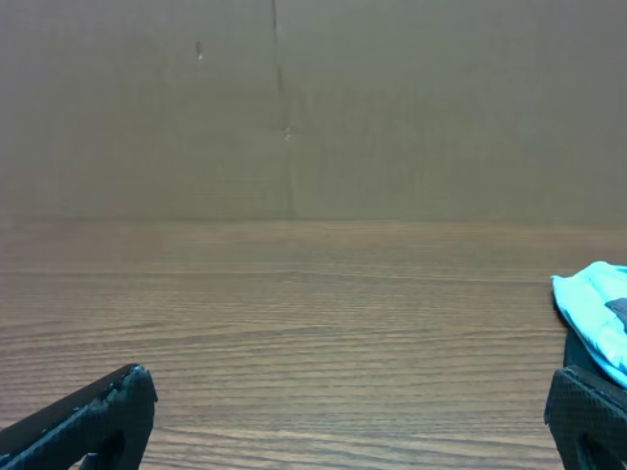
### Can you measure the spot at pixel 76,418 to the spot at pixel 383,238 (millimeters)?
~523 millimetres

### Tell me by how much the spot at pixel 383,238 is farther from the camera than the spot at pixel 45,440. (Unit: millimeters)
The gap is 511 millimetres.

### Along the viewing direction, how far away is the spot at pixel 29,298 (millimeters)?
Looks like 490 millimetres.

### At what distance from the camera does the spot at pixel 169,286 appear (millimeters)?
496 millimetres.

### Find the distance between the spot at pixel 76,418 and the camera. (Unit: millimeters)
Maybe 73 millimetres.

